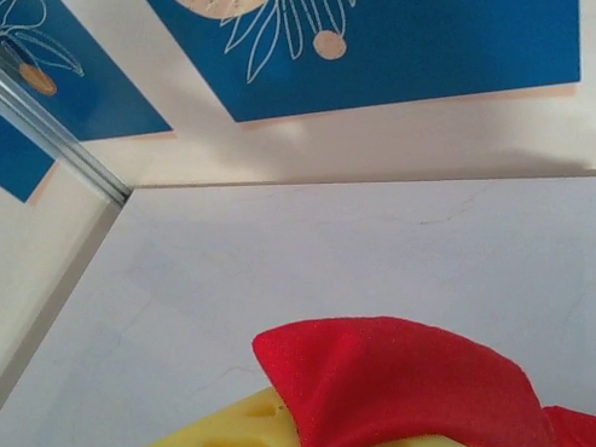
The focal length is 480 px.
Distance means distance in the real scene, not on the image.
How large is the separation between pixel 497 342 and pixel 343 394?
437 millimetres

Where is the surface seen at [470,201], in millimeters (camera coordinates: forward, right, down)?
(569, 208, -27)

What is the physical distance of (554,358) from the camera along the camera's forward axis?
0.426 m

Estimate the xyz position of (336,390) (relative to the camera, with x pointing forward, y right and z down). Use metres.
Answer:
(0.073, 0.006, 0.026)

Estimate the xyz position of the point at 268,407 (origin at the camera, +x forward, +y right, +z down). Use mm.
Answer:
(80, -5, 31)

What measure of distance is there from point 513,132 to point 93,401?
2.100 feet

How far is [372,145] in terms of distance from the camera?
0.608 meters

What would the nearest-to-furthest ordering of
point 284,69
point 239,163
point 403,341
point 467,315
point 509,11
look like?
1. point 403,341
2. point 509,11
3. point 467,315
4. point 284,69
5. point 239,163

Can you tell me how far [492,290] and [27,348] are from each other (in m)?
0.754

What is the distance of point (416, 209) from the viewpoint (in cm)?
59.7

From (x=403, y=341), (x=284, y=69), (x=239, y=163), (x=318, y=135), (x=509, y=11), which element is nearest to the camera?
(x=403, y=341)

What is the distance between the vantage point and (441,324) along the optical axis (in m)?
0.494

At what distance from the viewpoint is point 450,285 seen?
516 mm

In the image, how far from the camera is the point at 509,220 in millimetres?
530

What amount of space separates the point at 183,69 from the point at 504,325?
48.2cm

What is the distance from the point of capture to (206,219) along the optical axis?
0.780m

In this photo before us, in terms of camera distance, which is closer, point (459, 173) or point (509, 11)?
point (509, 11)

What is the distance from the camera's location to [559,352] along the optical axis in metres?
0.427

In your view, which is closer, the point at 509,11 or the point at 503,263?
the point at 509,11

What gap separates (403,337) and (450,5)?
414 mm

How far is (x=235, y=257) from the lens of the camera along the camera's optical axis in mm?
694

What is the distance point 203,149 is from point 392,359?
69.8cm

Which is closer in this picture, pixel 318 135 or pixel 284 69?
pixel 284 69
